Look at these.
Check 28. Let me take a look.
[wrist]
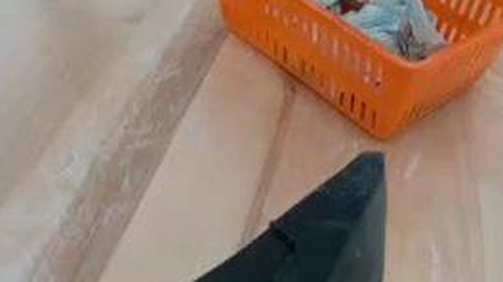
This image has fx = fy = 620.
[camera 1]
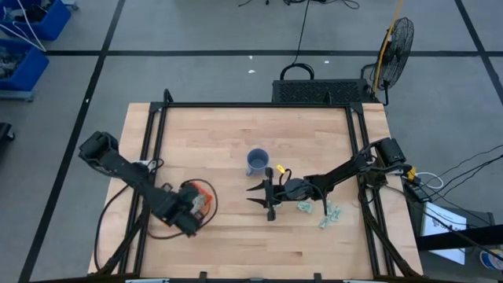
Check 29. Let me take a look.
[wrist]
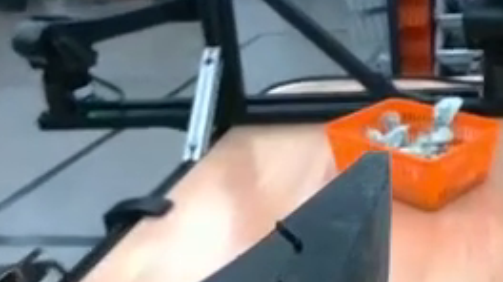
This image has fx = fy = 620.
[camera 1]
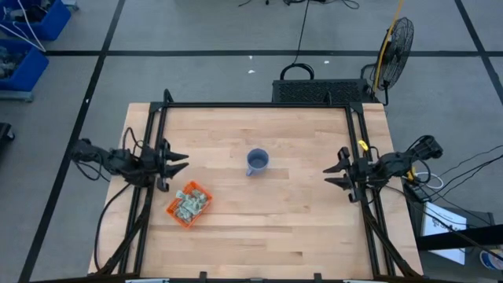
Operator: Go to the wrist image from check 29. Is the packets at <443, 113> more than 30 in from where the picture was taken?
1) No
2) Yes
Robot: 1
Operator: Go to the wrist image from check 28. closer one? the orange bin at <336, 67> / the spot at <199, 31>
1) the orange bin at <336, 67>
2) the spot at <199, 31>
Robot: 1
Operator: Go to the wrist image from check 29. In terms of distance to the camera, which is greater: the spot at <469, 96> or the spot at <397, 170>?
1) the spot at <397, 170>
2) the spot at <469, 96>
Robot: 2
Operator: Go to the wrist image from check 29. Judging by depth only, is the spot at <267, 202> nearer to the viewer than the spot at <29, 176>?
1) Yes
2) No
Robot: 1
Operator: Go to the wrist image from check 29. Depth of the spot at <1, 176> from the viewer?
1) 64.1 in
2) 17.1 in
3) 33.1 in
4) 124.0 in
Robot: 4
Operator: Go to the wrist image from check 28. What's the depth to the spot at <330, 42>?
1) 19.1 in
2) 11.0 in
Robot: 2
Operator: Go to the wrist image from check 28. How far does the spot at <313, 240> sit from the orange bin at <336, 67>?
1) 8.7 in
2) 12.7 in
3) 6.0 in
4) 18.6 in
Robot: 1
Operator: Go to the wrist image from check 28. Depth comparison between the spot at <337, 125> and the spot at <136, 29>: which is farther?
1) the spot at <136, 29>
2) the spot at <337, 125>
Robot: 1
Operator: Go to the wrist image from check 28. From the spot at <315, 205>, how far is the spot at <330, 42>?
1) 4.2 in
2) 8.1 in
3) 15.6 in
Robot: 2
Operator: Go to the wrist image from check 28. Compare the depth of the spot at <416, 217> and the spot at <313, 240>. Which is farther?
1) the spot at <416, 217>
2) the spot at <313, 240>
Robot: 1
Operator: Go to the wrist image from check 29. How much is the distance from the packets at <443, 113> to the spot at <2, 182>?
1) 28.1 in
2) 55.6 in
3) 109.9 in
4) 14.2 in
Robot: 3
